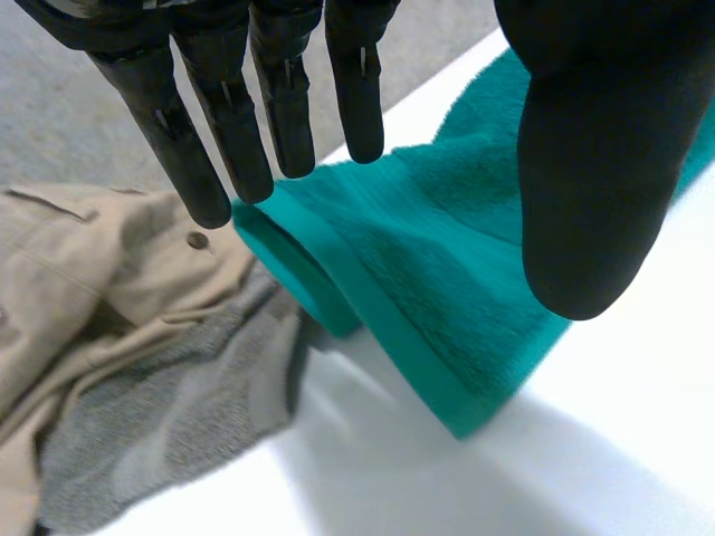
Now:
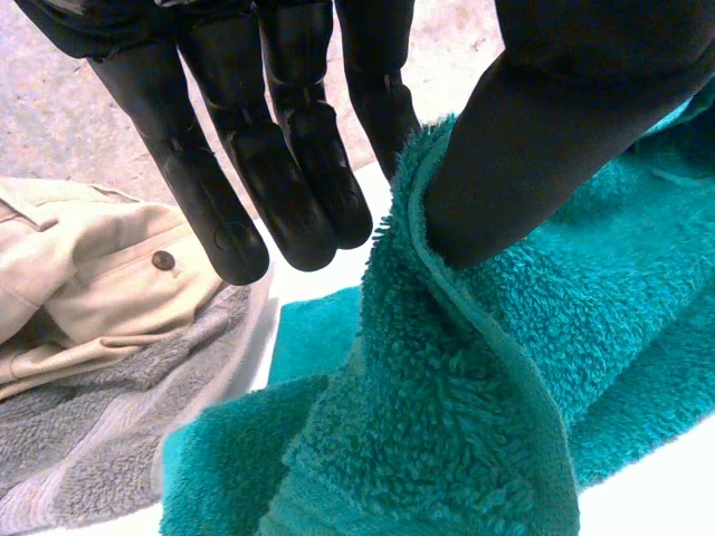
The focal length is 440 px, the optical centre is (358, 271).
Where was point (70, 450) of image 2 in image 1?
[160, 422]
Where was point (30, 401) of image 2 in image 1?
[109, 387]
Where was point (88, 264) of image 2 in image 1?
[134, 249]
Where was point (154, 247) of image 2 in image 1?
[185, 229]
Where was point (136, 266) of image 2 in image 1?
[175, 247]
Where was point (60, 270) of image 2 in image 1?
[113, 257]
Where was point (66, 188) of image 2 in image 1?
[90, 188]
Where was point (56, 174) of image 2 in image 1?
hidden
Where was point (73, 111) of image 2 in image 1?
[63, 132]
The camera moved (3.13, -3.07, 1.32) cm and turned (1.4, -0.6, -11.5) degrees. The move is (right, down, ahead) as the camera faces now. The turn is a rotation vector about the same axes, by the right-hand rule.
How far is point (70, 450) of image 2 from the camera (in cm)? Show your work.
Same point in image 1: (160, 422)
Lens distortion: small
With the camera's turn undone = (160, 422) rotated by (-1.4, 0.6, 11.5) degrees = (137, 391)
Parallax in x = 137 - 70 = 67 px
Pixels from centre = 137 - 358 = -221 px
Depth = (focal length * move right - pixels from centre * move ahead) / parallax = (440 * 3.13 - (-221) * 1.32) / 67 = (1377.2 - (-291.72)) / 67 = 1668.92 / 67 = 24.9 cm
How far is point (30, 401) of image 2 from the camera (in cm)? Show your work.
Same point in image 1: (109, 387)
Lens distortion: small
With the camera's turn undone = (109, 387) rotated by (-1.4, 0.6, 11.5) degrees = (95, 346)
Parallax in x = 95 - 30 = 65 px
Pixels from centre = 95 - 358 = -263 px
Depth = (focal length * move right - pixels from centre * move ahead) / parallax = (440 * 3.13 - (-263) * 1.32) / 65 = (1377.2 - (-347.16)) / 65 = 1724.36 / 65 = 26.5 cm
